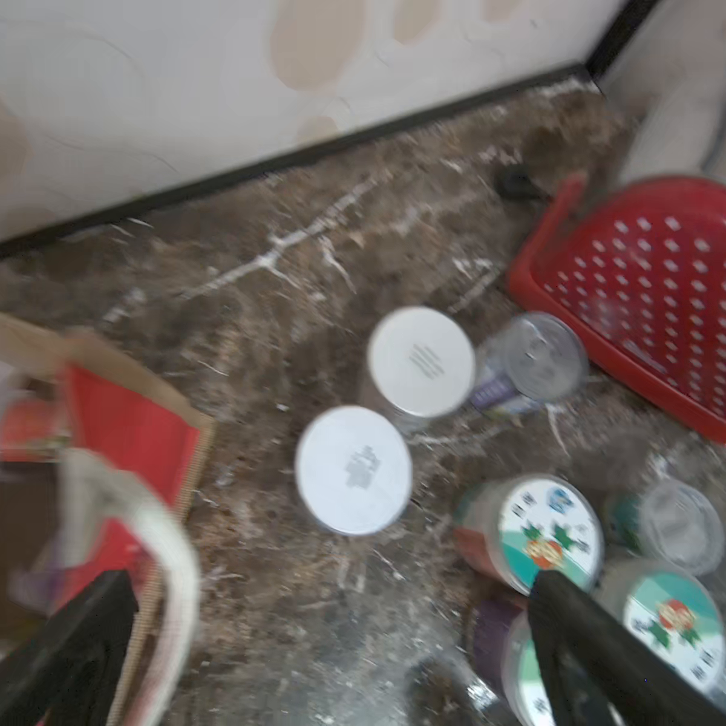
What forward advance puts the fingertips level with the white handle?
A) 34 mm
B) 51 mm
C) 75 mm
=> B) 51 mm
sideways offset the white handle vs gripper
A) left: 86 mm
B) right: 86 mm
=> A) left: 86 mm
